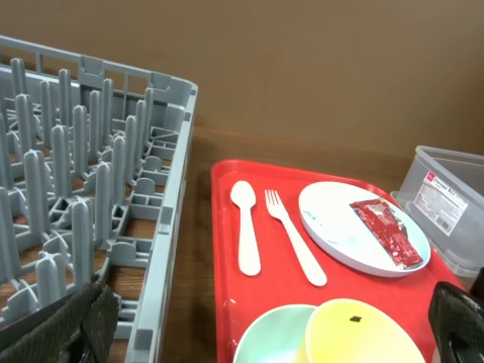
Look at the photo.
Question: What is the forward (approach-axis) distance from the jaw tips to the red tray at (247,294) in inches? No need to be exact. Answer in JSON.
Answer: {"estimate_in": 6}

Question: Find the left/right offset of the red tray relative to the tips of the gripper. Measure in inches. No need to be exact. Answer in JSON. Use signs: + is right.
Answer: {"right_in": -1}

